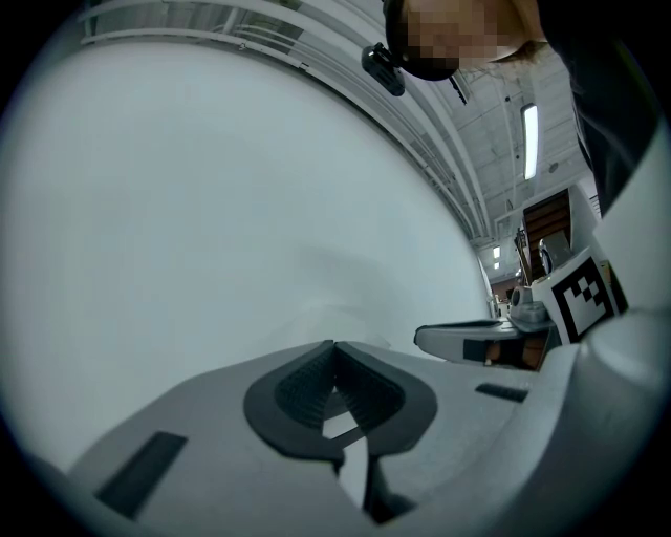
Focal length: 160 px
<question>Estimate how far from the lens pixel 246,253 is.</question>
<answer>224 millimetres</answer>
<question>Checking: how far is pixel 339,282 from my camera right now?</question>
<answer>314 millimetres</answer>
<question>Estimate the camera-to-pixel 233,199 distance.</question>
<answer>229 millimetres</answer>
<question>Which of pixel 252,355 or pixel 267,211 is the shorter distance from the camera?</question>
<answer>pixel 252,355</answer>
